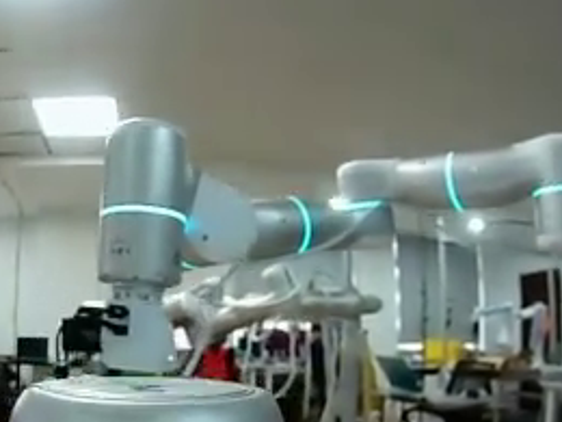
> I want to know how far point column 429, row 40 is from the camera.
Around 2.53 m.
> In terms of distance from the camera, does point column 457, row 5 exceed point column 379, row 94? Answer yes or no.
No.
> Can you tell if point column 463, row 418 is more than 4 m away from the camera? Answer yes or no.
No.
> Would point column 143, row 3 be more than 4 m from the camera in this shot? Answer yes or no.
No.
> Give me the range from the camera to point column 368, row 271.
Around 5.04 m.
